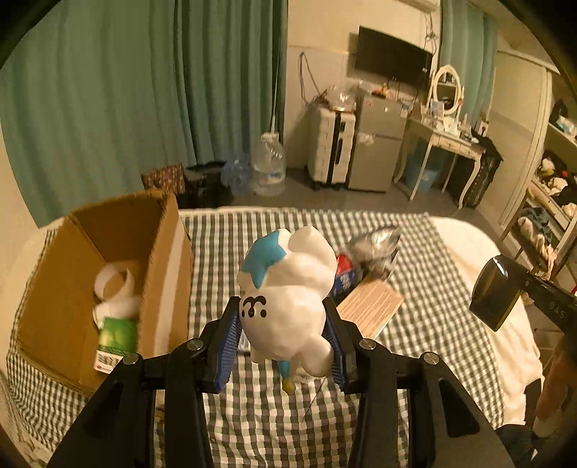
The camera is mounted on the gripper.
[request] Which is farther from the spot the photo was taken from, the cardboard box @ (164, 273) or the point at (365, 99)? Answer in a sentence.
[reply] Comparing the cardboard box @ (164, 273) with the point at (365, 99), the object at greater depth is the point at (365, 99).
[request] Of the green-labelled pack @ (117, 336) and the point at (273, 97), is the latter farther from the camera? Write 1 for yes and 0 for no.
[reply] 1
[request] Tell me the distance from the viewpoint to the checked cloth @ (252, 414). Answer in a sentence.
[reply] From where the picture was taken, the checked cloth @ (252, 414) is about 22 centimetres away.
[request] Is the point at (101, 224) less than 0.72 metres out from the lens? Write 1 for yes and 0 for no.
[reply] 1
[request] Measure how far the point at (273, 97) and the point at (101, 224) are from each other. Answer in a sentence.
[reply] The point at (273, 97) and the point at (101, 224) sit about 179 centimetres from each other.
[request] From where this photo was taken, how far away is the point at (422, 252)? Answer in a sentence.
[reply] From the viewpoint of this photo, the point at (422, 252) is 41 centimetres away.
